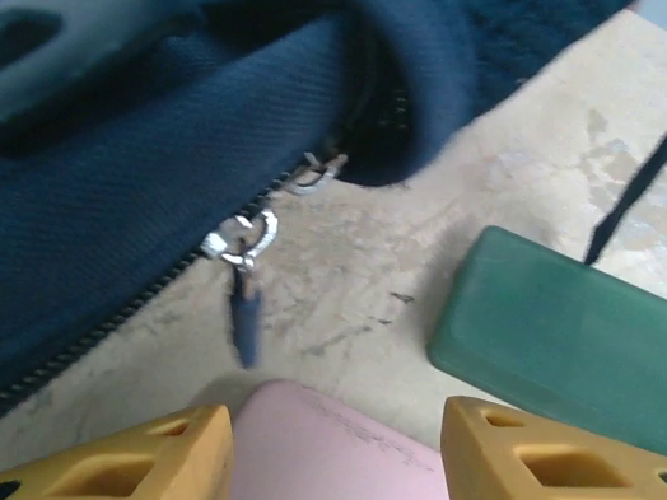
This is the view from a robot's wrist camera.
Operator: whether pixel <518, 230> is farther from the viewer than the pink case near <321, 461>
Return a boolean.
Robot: true
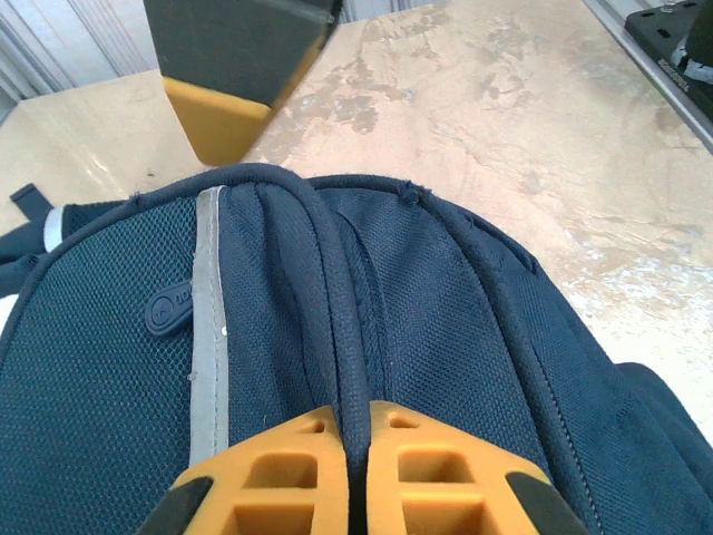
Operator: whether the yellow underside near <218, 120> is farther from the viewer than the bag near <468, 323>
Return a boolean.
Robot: true
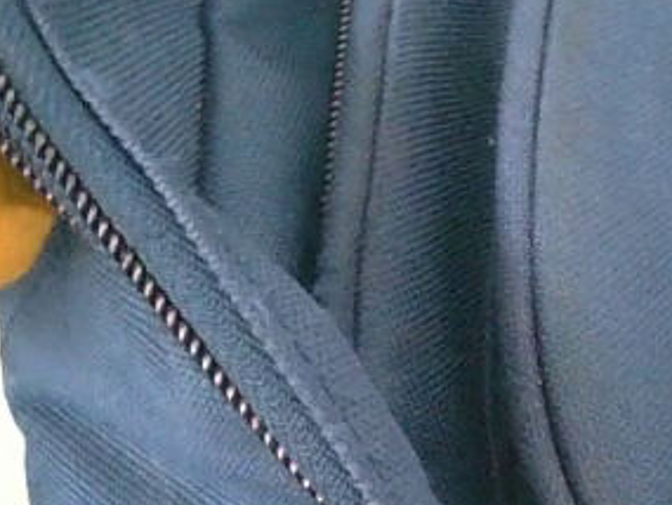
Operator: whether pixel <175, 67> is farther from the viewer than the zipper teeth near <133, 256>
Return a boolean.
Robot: true
